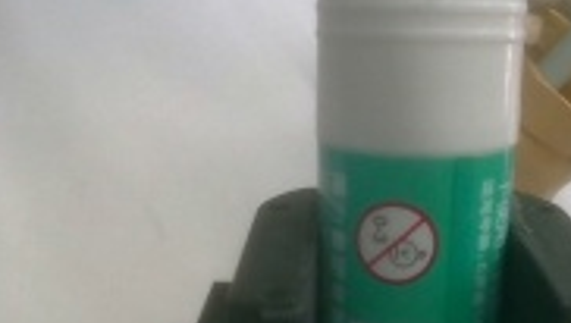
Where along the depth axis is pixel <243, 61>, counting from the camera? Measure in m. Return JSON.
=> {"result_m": 0.293}
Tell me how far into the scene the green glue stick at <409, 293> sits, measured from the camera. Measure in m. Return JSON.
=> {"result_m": 0.076}
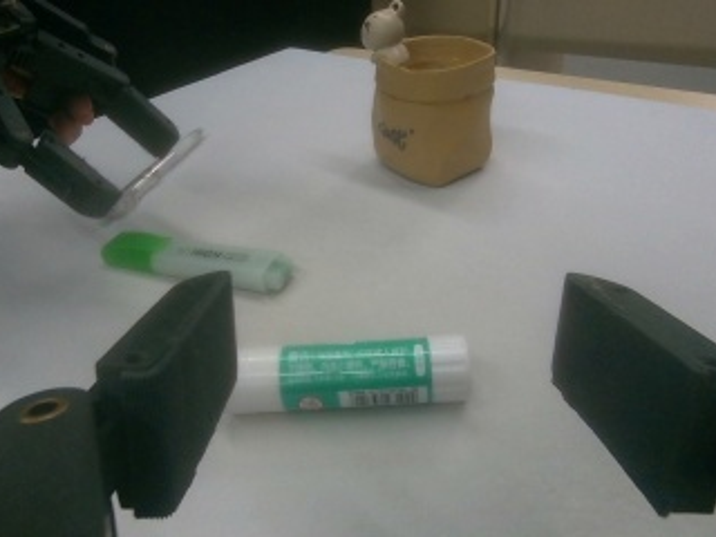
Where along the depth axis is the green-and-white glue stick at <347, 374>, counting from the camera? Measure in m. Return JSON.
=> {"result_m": 0.182}
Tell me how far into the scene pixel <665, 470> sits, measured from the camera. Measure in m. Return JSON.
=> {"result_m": 0.072}
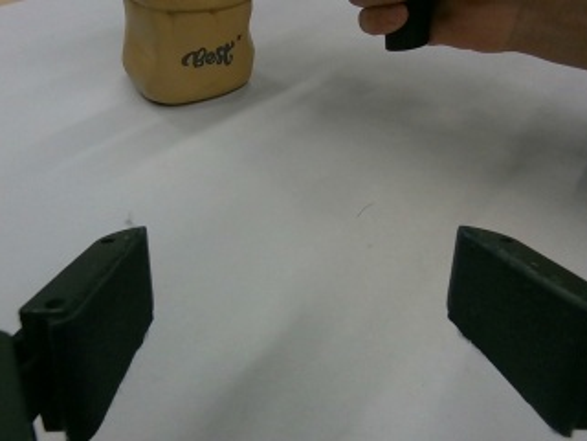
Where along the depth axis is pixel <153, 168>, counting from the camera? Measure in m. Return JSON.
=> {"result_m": 0.212}
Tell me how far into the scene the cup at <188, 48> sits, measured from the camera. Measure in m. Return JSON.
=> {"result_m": 0.221}
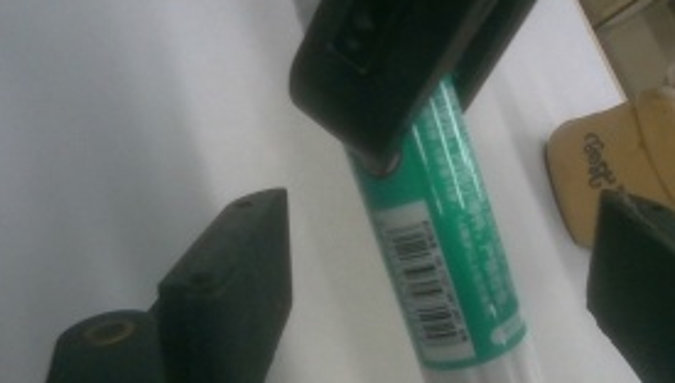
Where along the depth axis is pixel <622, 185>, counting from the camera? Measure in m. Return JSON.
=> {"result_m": 0.263}
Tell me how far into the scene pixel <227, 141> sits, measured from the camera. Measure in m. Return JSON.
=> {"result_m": 0.174}
